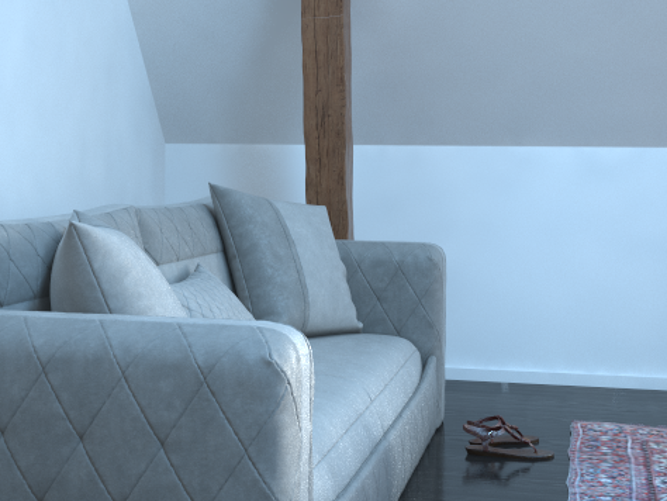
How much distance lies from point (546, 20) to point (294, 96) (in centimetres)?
106

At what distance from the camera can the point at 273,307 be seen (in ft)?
12.2

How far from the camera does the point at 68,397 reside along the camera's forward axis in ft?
6.63

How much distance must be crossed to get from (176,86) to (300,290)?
1623mm

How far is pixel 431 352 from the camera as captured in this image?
13.5 ft

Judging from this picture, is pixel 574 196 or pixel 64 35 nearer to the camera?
pixel 64 35

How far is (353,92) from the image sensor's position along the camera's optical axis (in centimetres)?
495

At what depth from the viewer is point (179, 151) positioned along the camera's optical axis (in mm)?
5294

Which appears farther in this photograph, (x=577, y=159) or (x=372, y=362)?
(x=577, y=159)

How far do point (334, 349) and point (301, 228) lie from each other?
0.46 metres

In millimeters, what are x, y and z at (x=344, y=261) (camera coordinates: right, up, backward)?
(34, -33, -4145)

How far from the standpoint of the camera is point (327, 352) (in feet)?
11.7

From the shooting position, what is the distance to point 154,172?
17.0 ft

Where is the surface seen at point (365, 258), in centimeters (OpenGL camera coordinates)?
(10, -2, -413)

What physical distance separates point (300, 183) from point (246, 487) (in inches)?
130

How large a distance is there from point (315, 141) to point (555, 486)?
1.61 metres

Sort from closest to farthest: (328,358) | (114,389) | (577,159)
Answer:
(114,389) < (328,358) < (577,159)

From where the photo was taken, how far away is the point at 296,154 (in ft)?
17.1

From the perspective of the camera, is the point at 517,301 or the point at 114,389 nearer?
the point at 114,389

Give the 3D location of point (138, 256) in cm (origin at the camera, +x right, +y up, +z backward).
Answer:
(-37, -1, -236)

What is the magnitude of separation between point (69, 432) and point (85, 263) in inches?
14.0

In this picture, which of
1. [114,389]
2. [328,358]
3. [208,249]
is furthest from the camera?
[208,249]

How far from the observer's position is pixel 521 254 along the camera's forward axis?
16.6ft
